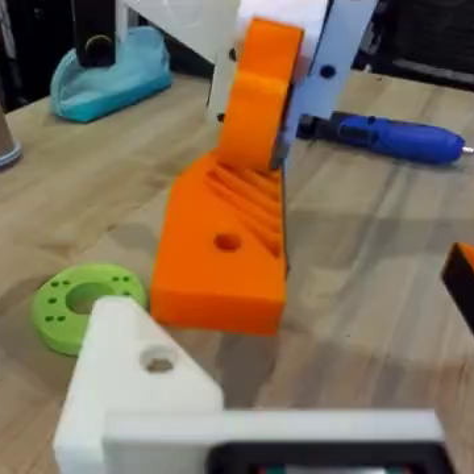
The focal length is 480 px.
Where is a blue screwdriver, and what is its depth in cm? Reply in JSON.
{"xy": [412, 142], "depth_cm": 59.7}
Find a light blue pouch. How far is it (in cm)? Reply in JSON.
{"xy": [96, 91], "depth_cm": 68.3}
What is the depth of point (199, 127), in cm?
68.5
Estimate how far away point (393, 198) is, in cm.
54.8
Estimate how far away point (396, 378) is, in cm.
35.0
